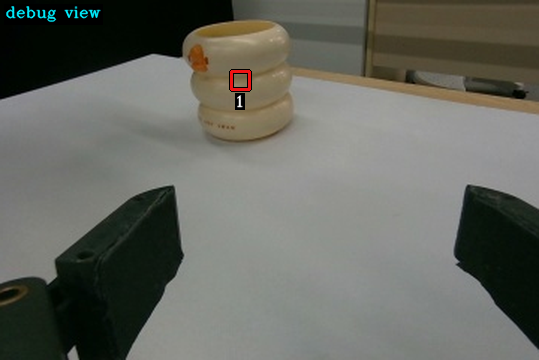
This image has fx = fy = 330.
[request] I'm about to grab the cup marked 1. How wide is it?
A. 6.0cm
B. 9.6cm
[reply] B
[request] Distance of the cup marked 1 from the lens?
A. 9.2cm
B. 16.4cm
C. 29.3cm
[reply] C
